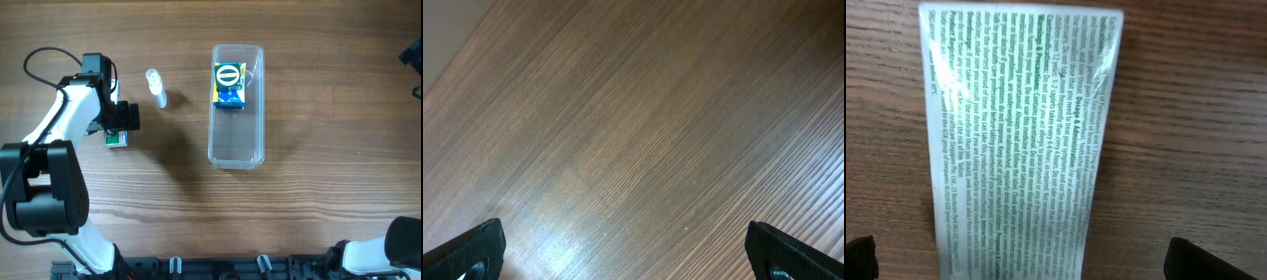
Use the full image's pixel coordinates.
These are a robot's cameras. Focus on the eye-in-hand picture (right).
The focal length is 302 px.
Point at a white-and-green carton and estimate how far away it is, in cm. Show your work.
Pixel: (1018, 146)
Endpoints: (929, 157), (1099, 157)
Size in the image = 1099 - 929 = 170 px
Actual size ≈ 4.8 cm
Depth = focal length · actual size / size in the image = 302 · 4.8 / 170 = 8.5 cm
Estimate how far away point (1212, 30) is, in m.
0.097
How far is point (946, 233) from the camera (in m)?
0.092
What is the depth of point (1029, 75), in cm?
7.9
